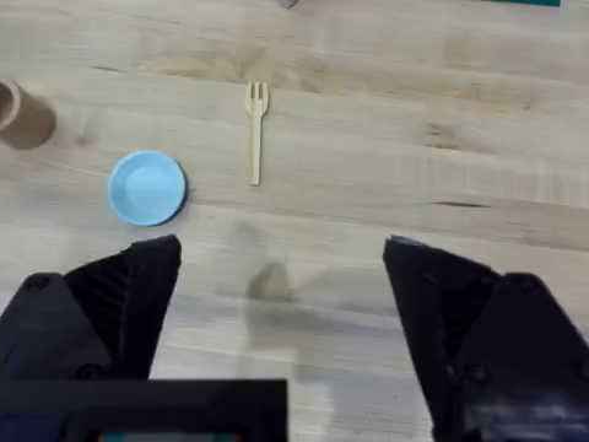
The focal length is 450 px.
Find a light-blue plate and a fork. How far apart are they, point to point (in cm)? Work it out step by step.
Light-blue plate: pixel (147, 182), depth ≈ 46.4 cm
Fork: pixel (257, 97), depth ≈ 47.8 cm
Gap across the image ≈ 14.5 cm
Depth gap = 47.8 − 46.4 = 1.4 cm
Distance = √(gap across the image² + depth gap²) = √(14.5² + 1.4²) = 14.6 cm
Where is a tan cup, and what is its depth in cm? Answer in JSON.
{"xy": [6, 114], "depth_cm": 46.1}
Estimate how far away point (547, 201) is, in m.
0.462
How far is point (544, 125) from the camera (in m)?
0.474
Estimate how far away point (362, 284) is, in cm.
45.2
